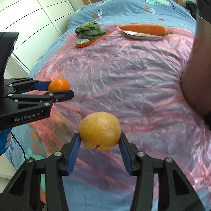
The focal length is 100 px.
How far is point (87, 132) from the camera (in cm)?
10.1
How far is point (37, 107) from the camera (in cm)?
9.5
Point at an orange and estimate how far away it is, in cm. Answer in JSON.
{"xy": [58, 84], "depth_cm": 15.5}
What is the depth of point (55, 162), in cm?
6.5
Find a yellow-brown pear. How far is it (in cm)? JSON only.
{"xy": [100, 130], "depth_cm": 9.7}
